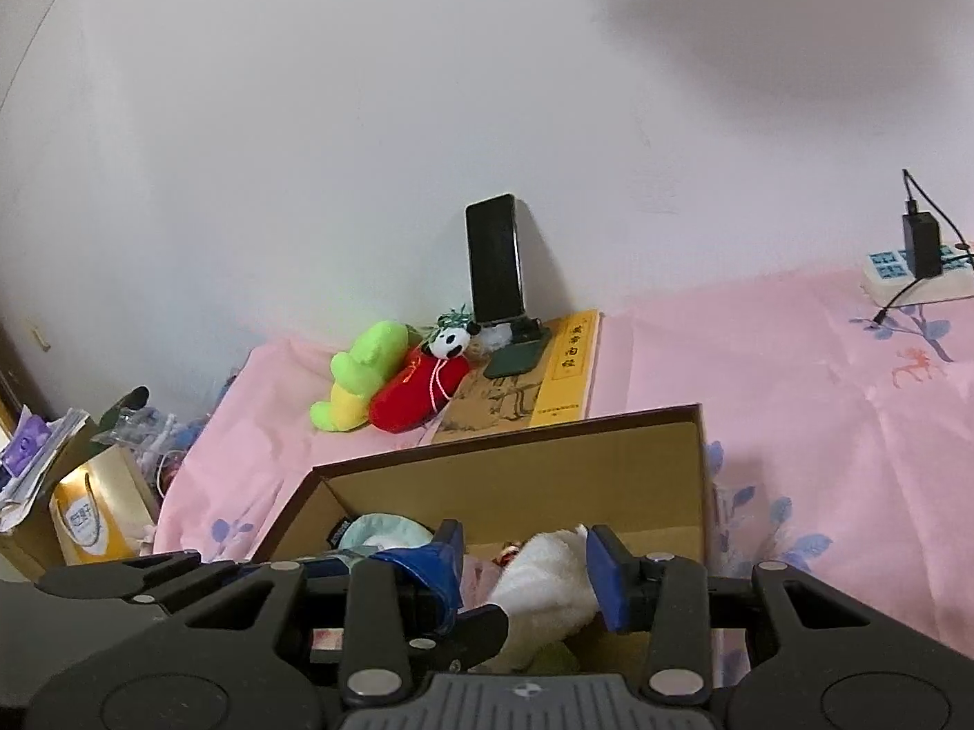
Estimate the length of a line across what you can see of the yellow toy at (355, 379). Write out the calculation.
True span ~ 18.1 cm
Edge pixels: (323, 430), (392, 322)
Span in pixels = sqrt((392 - 323)**2 + (430 - 322)**2) = 128 px
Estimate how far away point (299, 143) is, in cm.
60.8
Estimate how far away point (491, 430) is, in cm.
53.8
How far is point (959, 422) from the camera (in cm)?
30.8
